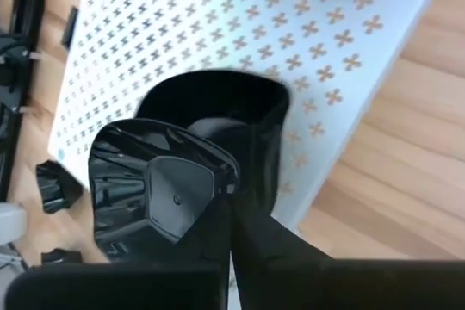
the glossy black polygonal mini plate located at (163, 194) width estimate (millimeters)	50
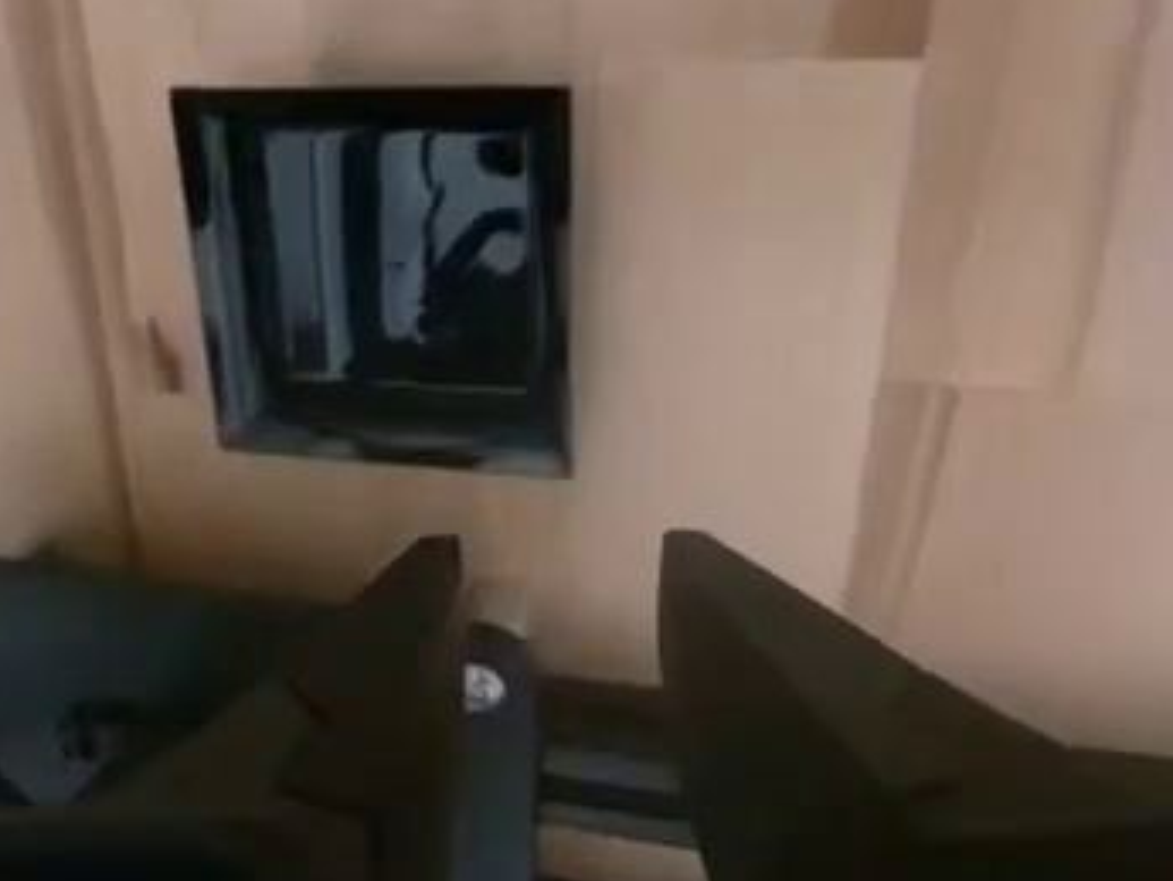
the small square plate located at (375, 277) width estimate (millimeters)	59
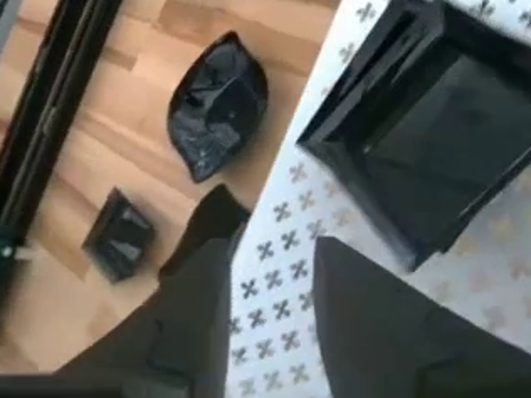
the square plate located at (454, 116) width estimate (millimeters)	64
